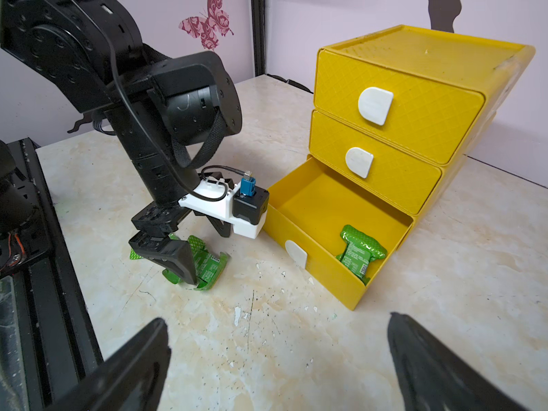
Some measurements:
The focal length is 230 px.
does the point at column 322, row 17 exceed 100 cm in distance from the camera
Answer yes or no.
No.
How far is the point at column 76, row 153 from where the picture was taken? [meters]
0.531 m.
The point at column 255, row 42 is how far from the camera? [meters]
0.835 m.
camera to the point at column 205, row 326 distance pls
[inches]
11.3 in.
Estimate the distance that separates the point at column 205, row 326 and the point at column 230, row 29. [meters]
0.838 m.
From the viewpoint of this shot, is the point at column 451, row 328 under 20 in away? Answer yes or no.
Yes.
